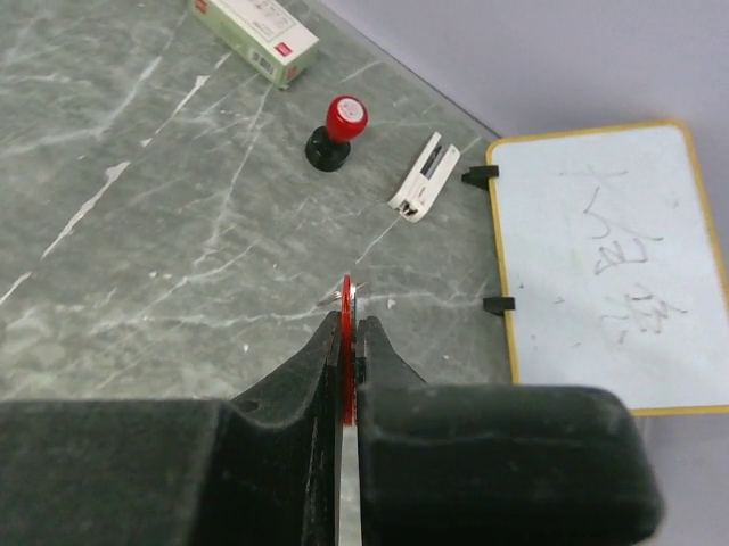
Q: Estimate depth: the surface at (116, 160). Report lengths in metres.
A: approximately 0.364 metres
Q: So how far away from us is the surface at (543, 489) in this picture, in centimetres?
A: approximately 3.3 centimetres
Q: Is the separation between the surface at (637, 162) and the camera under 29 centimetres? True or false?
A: false
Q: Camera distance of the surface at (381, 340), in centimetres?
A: approximately 12.0 centimetres
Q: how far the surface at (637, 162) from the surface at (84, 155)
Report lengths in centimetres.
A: approximately 52.2 centimetres
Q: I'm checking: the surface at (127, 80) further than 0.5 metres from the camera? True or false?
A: false
